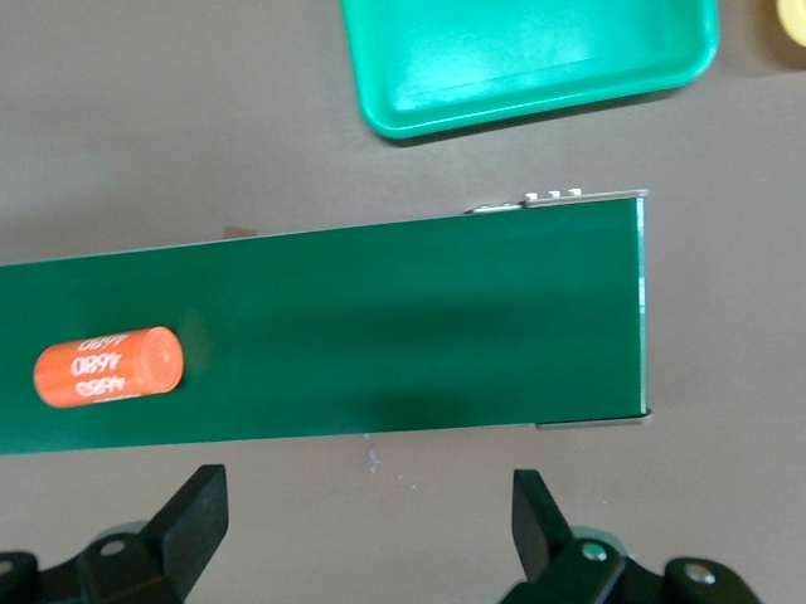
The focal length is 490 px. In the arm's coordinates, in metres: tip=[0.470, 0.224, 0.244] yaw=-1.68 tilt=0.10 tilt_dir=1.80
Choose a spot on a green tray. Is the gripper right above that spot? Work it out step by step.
Green tray: pixel (437, 63)
Where the gripper would land: (412, 351)
Gap right in the picture ≈ 0.016 m
Gap up in the picture ≈ 0.210 m
Picture right, in the arm's axes = (cos(yaw), sin(yaw)) = (cos(-1.68), sin(-1.68)) = (-0.109, -0.994)
Picture up, in the arm's axes = (-sin(yaw), cos(yaw)) = (0.994, -0.109)
Move = gap right × picture right + gap up × picture up = 0.016 × (-0.109, -0.994) + 0.210 × (0.994, -0.109) = (0.207, -0.039) m
Target = tip + move = (0.470, 0.224) + (0.207, -0.039) = (0.677, 0.185) m
Distance to move = √(0.207² + (-0.039)²) = 0.211 m
Lined up (within 0.02 m)? 0.211 ≥ 0.02, so no
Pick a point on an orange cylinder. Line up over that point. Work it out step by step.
Orange cylinder: pixel (132, 364)
Where the gripper would land: (412, 351)
Gap right in the picture ≈ -0.188 m
Gap up in the picture ≈ -0.004 m
Picture right, in the arm's axes = (cos(yaw), sin(yaw)) = (cos(-1.68), sin(-1.68)) = (-0.109, -0.994)
Picture up, in the arm's axes = (-sin(yaw), cos(yaw)) = (0.994, -0.109)
Move = gap right × picture right + gap up × picture up = -0.188 × (-0.109, -0.994) + (-0.004) × (0.994, -0.109) = (0.017, 0.187) m
Target = tip + move = (0.470, 0.224) + (0.017, 0.187) = (0.487, 0.411) m
Distance to move = √(0.017² + 0.187²) = 0.188 m
Lined up already (within 0.02 m)? 0.188 ≥ 0.02, so no
